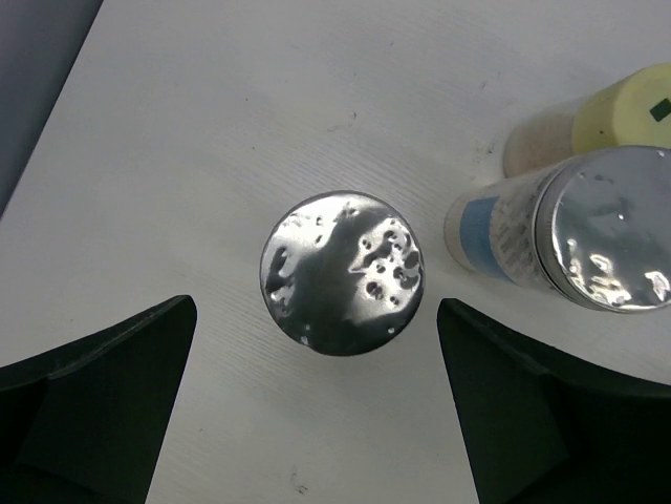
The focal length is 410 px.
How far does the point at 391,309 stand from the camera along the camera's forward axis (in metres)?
0.138

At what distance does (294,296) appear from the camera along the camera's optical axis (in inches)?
5.45

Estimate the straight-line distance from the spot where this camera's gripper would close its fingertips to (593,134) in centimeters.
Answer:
15.2

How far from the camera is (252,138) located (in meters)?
0.286

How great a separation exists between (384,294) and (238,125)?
0.200m

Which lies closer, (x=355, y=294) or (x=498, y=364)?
(x=498, y=364)

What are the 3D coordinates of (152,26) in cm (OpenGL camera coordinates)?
(-12.6, 16.4, -28.6)

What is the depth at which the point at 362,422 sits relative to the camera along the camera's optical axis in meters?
0.293

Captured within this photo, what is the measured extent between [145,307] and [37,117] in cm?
16.7

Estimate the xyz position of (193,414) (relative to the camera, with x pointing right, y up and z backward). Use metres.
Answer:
(-0.100, -0.113, -0.297)

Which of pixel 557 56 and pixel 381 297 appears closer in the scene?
pixel 381 297

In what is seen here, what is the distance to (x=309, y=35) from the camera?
281 mm

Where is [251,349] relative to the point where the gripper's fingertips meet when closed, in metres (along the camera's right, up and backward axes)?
(-0.052, -0.048, -0.144)

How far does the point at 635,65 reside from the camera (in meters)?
0.273

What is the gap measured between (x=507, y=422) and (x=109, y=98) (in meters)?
0.318

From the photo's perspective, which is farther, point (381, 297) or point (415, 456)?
point (415, 456)

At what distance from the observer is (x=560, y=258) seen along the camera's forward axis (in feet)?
0.453

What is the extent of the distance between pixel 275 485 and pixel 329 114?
10.58 inches

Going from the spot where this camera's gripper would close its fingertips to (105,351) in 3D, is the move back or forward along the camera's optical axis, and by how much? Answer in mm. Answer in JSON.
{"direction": "back", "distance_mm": 57}

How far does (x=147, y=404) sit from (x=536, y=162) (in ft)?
0.782

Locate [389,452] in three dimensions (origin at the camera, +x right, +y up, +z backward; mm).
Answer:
(42, -139, -293)

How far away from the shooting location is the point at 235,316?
293mm

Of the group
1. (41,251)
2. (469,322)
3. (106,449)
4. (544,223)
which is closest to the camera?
(106,449)

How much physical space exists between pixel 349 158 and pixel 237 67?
0.331 ft

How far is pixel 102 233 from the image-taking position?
0.294m

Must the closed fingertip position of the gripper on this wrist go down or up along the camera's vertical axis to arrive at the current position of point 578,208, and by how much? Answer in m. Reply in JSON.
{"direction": "up", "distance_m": 0.034}

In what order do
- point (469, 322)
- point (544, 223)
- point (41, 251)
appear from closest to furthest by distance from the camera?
1. point (469, 322)
2. point (544, 223)
3. point (41, 251)
